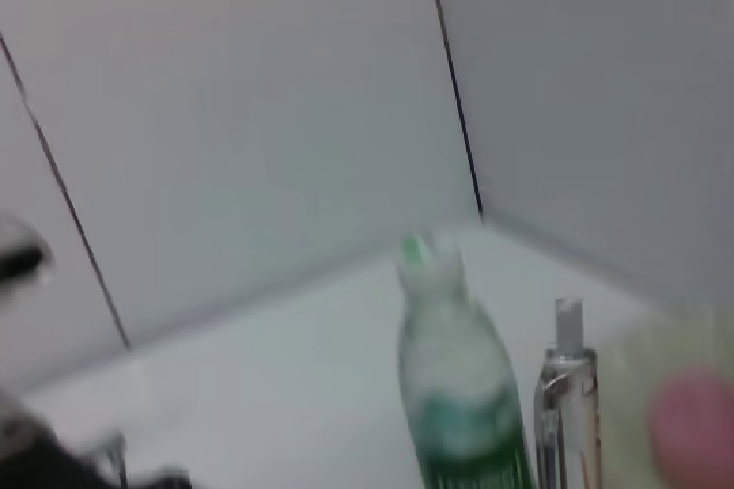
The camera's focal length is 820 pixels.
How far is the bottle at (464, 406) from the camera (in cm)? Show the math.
Actual size ≈ 5.7 cm
Edges: (407, 418), (517, 396)
Size in pixels = √((517 - 407)² + (418 - 396)²) = 112 px
Depth = focal length × actual size / size in pixels = 820 × 5.7 / 112 = 41.7 cm
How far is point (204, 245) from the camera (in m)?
0.821
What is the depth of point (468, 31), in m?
0.789
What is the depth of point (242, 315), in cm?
82.7
